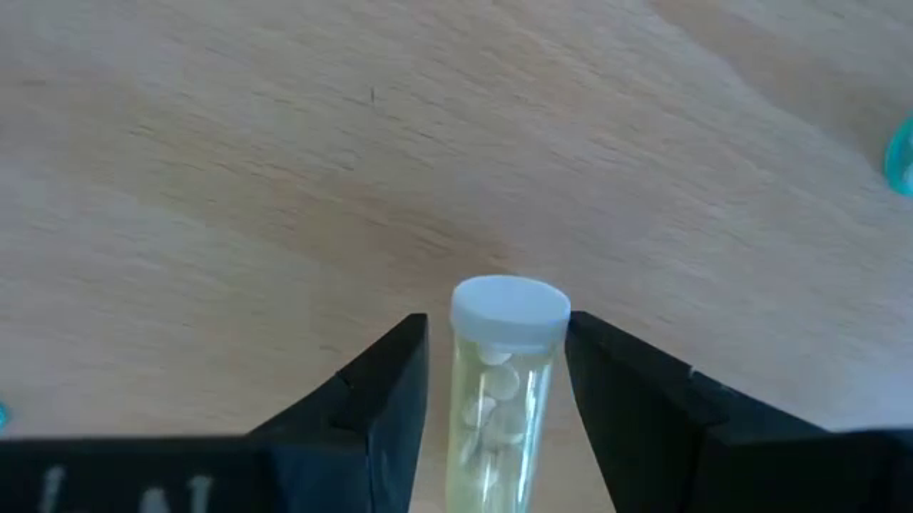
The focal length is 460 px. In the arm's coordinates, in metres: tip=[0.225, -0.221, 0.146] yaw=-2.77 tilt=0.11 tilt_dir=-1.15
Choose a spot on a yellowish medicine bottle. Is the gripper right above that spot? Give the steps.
Yellowish medicine bottle: at (502, 378)
Spot straight below the gripper: (501, 334)
Error right in the image ~ 0.000 m
Error up in the image ~ -0.009 m
Image right, in the arm's axes = (cos(yaw), sin(yaw)) = (cos(-2.77), sin(-2.77)) = (-0.932, -0.363)
Image up, in the arm's axes = (-sin(yaw), cos(yaw)) = (0.363, -0.932)
Move = error right * image right + error up * image up = 0.000 * (-0.932, -0.363) + (-0.009) * (0.363, -0.932) = (-0.003, 0.008) m
Goal = tip + move = (0.225, -0.221) + (-0.003, 0.008) = (0.222, -0.213) m
Length of the move = sqrt((-0.003)**2 + 0.008**2) = 0.009 m
Lined up (within 0.02 m)? 0.009 < 0.02, so yes
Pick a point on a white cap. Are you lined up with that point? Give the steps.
White cap: at (509, 304)
Spot straight below the gripper: (501, 334)
Error right in the image ~ 0.002 m
Error up in the image ~ 0.008 m
Image right, in the arm's axes = (cos(yaw), sin(yaw)) = (cos(-2.77), sin(-2.77)) = (-0.932, -0.363)
Image up, in the arm's axes = (-sin(yaw), cos(yaw)) = (0.363, -0.932)
Move = error right * image right + error up * image up = 0.002 * (-0.932, -0.363) + 0.008 * (0.363, -0.932) = (0.001, -0.008) m
Goal = tip + move = (0.225, -0.221) + (0.001, -0.008) = (0.226, -0.229) m
Length of the move = sqrt(0.001**2 + (-0.008)**2) = 0.008 m
Lined up (within 0.02 m)? 0.008 < 0.02, so yes
